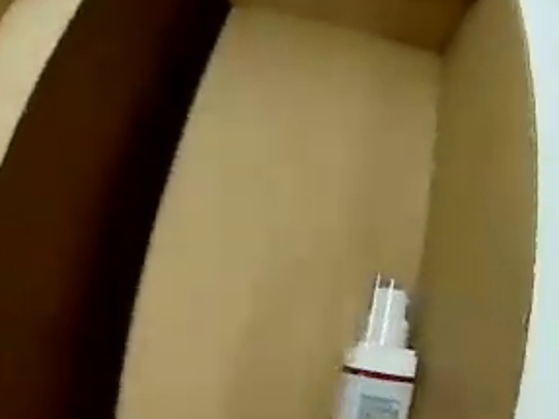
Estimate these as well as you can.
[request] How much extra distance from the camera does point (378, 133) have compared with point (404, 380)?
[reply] approx. 6.1 centimetres
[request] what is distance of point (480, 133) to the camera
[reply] approx. 15.1 centimetres
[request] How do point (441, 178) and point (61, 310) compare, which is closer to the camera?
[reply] point (61, 310)
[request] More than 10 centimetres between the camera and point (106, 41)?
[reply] yes
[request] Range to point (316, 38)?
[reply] approx. 22.1 centimetres
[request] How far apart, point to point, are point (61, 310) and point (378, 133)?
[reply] approx. 16.6 centimetres
